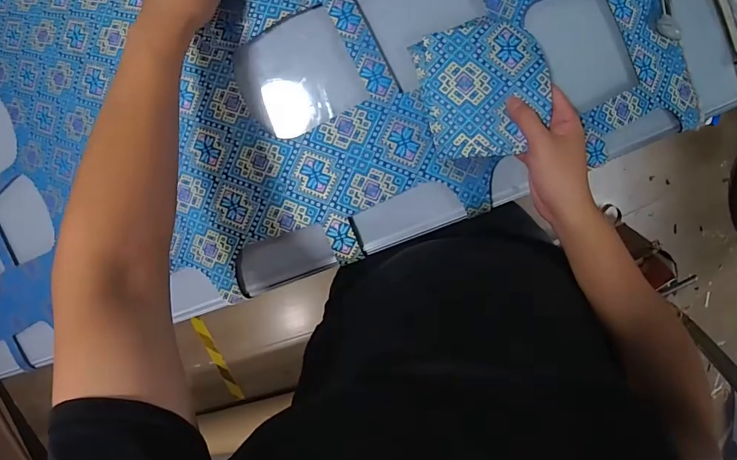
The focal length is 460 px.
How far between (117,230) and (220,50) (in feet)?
0.913

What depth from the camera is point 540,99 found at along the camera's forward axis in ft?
1.405

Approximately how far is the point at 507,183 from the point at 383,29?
21.4 centimetres

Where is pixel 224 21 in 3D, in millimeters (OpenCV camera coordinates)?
(-147, -235, 451)

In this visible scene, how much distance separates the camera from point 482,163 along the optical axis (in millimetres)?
477

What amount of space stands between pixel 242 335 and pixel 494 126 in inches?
54.49

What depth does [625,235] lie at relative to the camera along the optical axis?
51.80 inches

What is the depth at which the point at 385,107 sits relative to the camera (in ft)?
1.549

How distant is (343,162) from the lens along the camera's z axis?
491 mm

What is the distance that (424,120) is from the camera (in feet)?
1.547

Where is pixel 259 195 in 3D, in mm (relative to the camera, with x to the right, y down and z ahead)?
(-122, -40, 505)

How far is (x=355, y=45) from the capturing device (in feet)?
1.495

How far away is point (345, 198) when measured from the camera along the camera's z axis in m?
0.500

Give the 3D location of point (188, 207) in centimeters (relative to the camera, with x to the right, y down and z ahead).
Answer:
(-21.3, -2.9, 51.2)

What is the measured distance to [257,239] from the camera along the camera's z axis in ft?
1.706

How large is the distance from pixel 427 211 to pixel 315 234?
128 mm
